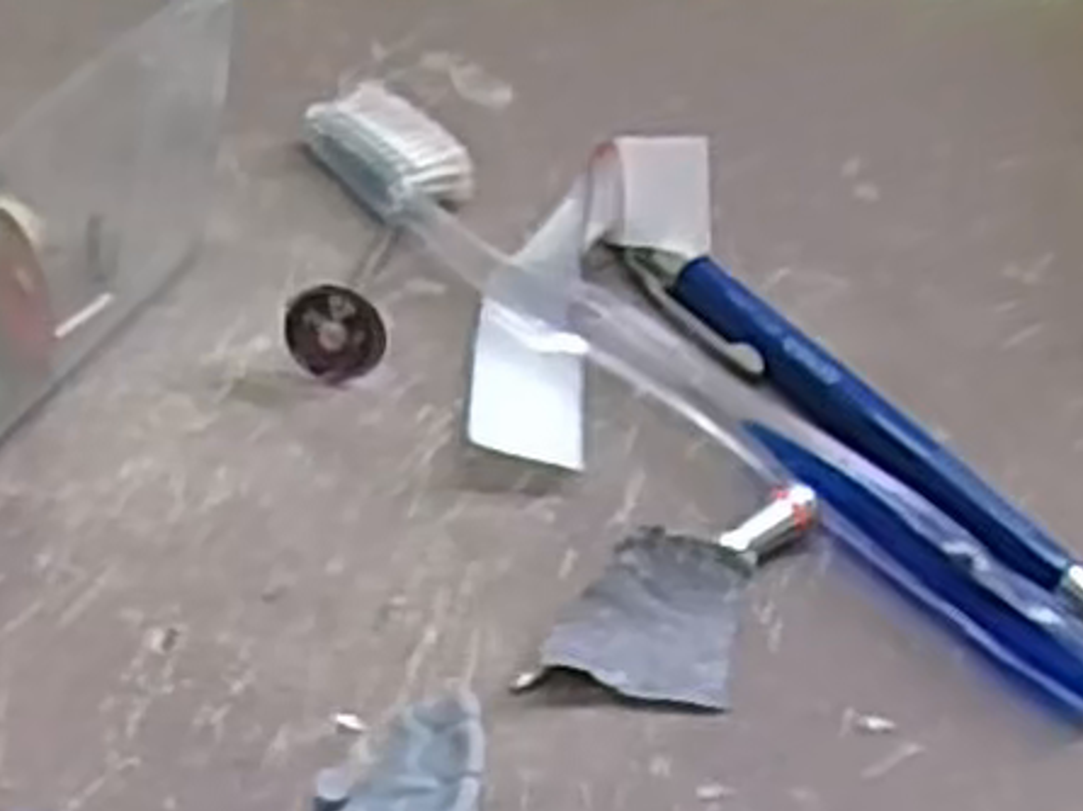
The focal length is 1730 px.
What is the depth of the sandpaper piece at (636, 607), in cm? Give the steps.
Edge pixels: (537, 652), (729, 689)
Actual size ~ 2.9 cm
Size in the image = sqrt((729 - 537)**2 + (689 - 652)**2) = 196 px
Depth = focal length * actual size / size in the image = 1730 * 2.9 / 196 = 25.6 cm
